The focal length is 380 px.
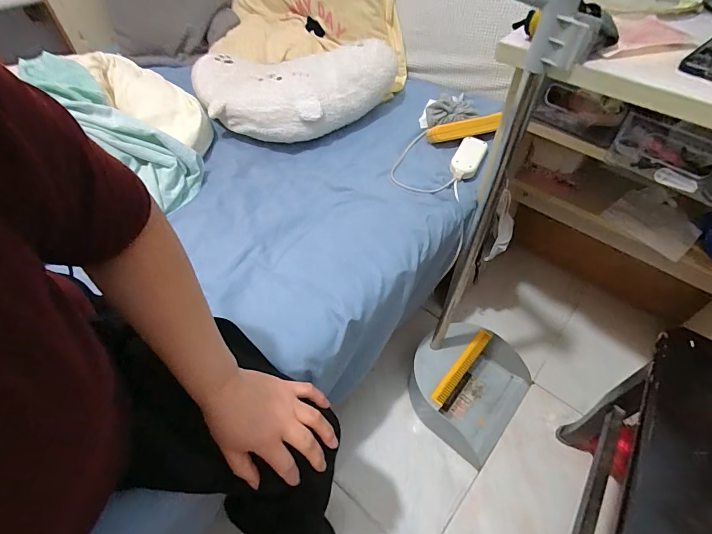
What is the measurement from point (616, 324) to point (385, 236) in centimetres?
93.8

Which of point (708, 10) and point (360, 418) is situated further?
point (360, 418)

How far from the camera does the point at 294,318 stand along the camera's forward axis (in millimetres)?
605

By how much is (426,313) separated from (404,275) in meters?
0.463

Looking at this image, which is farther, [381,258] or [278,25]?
[278,25]

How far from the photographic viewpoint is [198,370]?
38.7 centimetres

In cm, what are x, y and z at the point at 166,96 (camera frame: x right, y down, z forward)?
(-45.5, -40.8, 90.2)

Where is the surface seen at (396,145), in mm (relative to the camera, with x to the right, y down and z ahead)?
(98, -292, 906)

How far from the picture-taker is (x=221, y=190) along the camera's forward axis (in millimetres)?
819

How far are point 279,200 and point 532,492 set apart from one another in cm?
85.1

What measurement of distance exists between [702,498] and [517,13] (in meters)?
0.880

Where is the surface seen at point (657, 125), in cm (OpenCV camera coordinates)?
(39.5, -18.6, 49.3)

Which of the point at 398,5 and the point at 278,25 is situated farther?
the point at 278,25

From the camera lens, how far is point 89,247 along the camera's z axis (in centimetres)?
33.8

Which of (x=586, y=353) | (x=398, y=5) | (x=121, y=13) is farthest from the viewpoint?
(x=121, y=13)

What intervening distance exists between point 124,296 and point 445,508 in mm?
796

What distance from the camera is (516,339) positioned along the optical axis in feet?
3.587

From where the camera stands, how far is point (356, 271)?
2.186ft

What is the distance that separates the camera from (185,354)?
1.251ft

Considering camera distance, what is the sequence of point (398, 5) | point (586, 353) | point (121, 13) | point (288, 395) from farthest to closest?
point (121, 13) → point (586, 353) → point (398, 5) → point (288, 395)

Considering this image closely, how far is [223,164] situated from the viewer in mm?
889

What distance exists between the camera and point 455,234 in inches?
30.94

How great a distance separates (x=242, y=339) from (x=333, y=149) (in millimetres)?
552
